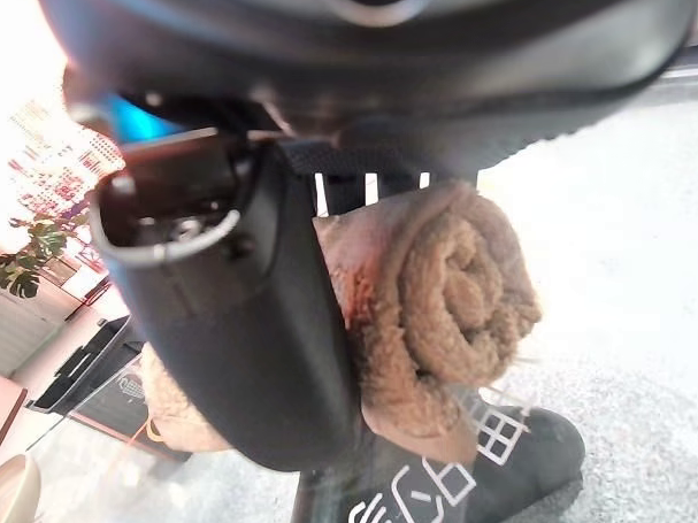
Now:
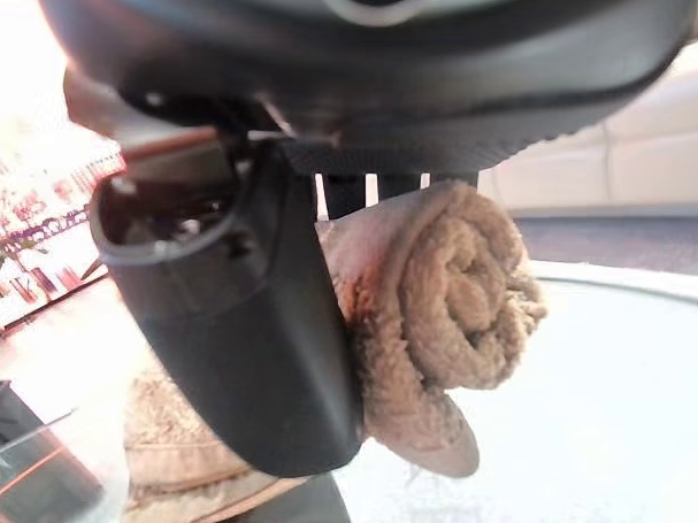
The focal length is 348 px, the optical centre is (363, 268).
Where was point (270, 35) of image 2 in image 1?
on the gripper
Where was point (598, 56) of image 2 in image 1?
on the gripper
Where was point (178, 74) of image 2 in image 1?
on the gripper
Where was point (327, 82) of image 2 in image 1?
on the gripper
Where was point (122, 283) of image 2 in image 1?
on the gripper
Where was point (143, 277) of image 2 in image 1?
on the gripper
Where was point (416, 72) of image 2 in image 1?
on the gripper
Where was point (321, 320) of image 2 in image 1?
on the gripper
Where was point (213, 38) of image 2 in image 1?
on the gripper
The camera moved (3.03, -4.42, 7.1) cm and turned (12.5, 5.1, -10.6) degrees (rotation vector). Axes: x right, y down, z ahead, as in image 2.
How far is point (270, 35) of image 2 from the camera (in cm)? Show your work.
Match in image 1: it moves with the camera, so can't triangulate
Depth by eye ≈ 4.7 cm
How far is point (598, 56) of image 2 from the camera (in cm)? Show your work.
Match in image 1: it moves with the camera, so can't triangulate
Depth by eye ≈ 5.0 cm
